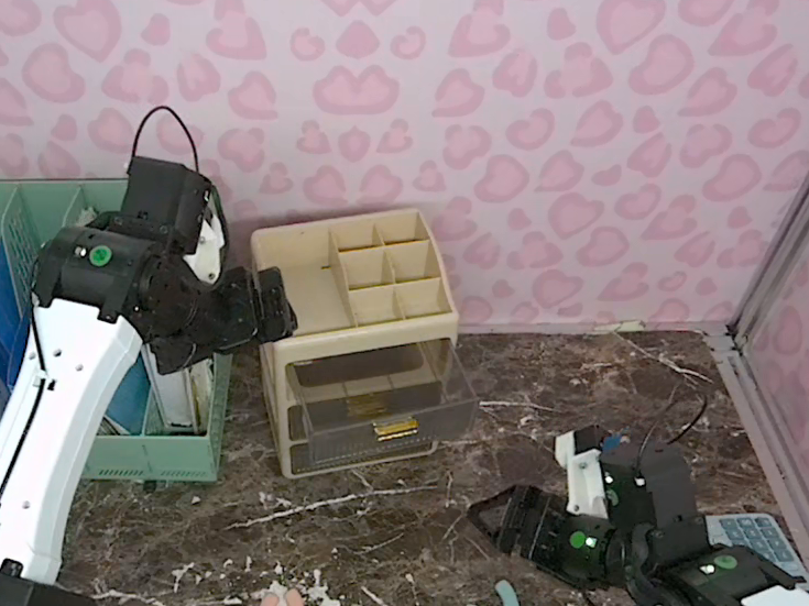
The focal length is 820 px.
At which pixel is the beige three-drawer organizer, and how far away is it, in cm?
(365, 372), 97.3 cm
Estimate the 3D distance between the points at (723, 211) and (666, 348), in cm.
20.7
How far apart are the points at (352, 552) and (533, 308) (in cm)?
50.5
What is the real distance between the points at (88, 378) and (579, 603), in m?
0.671
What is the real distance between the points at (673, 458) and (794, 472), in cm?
60.5
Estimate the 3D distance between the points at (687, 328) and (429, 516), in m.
0.546
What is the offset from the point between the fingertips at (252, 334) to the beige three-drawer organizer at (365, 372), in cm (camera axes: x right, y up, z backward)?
12.3, -3.2, -15.3
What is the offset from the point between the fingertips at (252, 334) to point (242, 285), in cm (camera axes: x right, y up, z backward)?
-0.2, 3.5, 10.3
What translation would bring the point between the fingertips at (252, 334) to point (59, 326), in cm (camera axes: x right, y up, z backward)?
-10.8, -1.7, 27.7
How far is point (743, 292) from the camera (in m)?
1.223
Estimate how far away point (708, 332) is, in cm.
126.3
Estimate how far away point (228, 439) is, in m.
1.117
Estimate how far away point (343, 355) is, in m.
0.891
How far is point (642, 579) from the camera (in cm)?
63.3
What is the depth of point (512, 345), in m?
1.222
